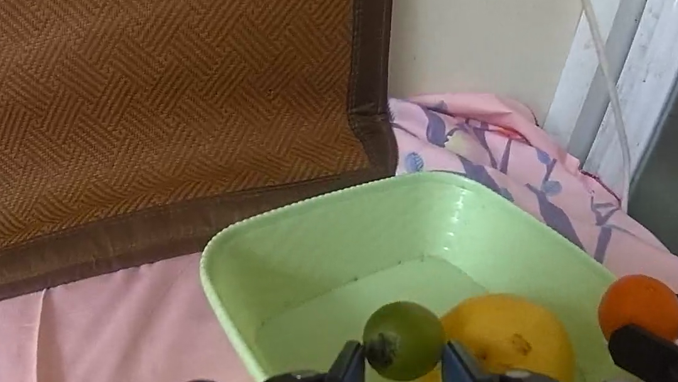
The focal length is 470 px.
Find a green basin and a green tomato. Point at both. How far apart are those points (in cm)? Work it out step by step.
Green basin: pixel (248, 289), depth ≈ 21.8 cm
Green tomato: pixel (403, 340), depth ≈ 14.5 cm
Difference in the image plane ≈ 7.7 cm
Depth difference = 21.8 - 14.5 = 7.3 cm
Distance = √(difference in the image plane² + depth difference²) = √(7.7² + 7.3²) = 10.6 cm
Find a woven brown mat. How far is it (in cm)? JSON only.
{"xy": [135, 17], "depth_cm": 23.5}
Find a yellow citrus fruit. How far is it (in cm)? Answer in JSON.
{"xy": [515, 346], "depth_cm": 16.9}
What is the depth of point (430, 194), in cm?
28.3
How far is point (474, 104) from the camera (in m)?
0.429
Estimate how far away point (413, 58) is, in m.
0.399
